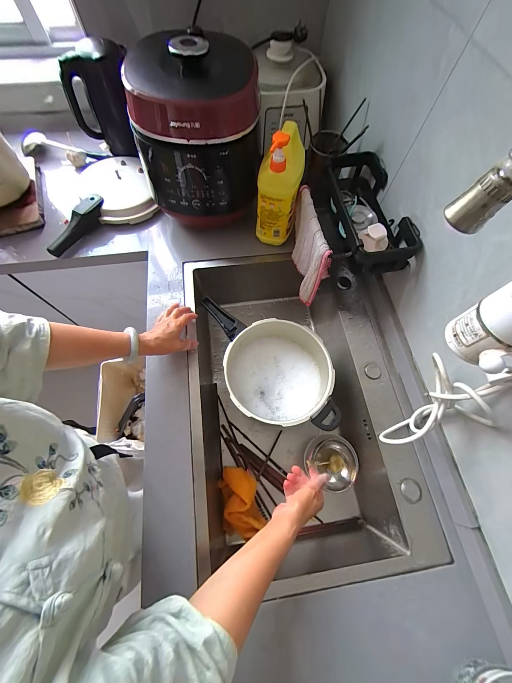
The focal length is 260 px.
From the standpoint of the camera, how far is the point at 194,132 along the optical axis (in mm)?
485

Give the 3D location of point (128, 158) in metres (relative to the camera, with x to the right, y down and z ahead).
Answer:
(-0.398, -0.571, 0.809)

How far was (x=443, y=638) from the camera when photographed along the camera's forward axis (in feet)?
1.383

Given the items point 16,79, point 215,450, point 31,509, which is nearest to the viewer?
point 31,509

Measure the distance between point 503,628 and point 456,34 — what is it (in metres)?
0.912

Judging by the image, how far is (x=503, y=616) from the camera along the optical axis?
0.411 meters

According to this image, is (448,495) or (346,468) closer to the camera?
(448,495)

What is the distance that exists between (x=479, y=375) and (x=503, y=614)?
0.376 m

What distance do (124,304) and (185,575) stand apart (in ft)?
2.713

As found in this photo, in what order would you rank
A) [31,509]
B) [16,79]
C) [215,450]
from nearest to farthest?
1. [31,509]
2. [215,450]
3. [16,79]

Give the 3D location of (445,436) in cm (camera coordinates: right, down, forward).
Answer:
(36.3, 18.1, 49.7)

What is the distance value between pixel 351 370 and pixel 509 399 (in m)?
0.302

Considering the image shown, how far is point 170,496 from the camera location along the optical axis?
498mm

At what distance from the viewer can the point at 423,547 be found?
47.0 centimetres

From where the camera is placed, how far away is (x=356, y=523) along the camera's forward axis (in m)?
0.630

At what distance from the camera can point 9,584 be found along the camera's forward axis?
185mm

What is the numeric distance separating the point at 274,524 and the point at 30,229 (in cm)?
94.5

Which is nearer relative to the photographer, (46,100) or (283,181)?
(283,181)

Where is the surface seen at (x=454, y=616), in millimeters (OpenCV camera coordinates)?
(331, 457, 432)

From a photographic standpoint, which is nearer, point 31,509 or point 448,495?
point 31,509

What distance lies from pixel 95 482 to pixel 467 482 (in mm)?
598

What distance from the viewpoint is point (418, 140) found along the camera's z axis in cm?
48.0

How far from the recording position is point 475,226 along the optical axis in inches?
7.21
